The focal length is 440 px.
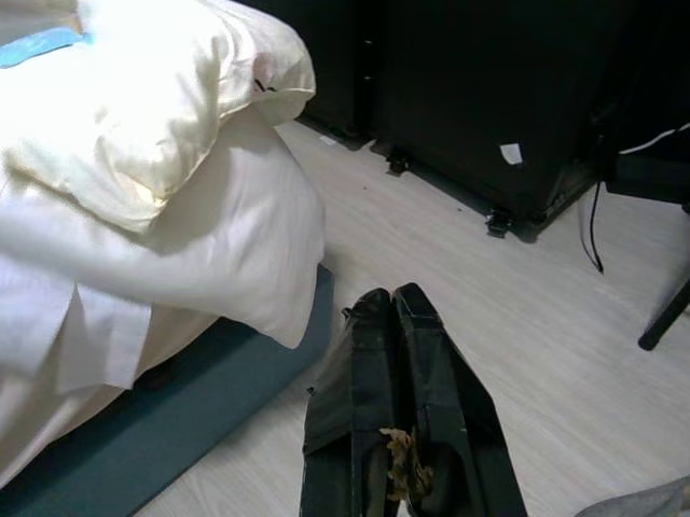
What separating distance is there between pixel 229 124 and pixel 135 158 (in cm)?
9.0

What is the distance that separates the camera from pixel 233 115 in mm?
333

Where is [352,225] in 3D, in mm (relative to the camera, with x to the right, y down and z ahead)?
(19, -62, 969)

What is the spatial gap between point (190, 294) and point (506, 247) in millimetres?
760

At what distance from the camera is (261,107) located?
376mm

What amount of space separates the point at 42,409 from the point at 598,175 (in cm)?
108.8

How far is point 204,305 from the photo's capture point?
1.069 feet

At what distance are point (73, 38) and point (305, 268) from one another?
0.250 meters

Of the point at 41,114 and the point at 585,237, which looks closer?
the point at 41,114

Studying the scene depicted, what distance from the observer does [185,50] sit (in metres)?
0.295

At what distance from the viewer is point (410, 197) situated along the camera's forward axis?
3.404 feet

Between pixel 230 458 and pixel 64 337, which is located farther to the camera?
pixel 230 458

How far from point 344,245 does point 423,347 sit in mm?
854

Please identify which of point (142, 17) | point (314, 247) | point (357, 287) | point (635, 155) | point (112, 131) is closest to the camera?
point (112, 131)

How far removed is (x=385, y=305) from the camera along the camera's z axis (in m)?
0.091

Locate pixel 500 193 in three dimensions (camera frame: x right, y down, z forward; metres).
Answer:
(0.321, -0.123, 0.894)

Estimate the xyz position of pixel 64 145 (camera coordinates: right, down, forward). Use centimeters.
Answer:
(-15.8, -6.1, 24.8)

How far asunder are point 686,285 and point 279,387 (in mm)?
656

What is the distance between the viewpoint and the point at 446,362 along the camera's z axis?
74mm

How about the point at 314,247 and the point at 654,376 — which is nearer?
the point at 314,247

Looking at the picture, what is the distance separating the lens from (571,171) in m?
0.822

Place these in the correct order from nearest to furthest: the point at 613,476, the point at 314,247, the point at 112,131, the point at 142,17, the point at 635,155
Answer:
the point at 112,131, the point at 142,17, the point at 314,247, the point at 613,476, the point at 635,155

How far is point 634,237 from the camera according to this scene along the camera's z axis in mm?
928
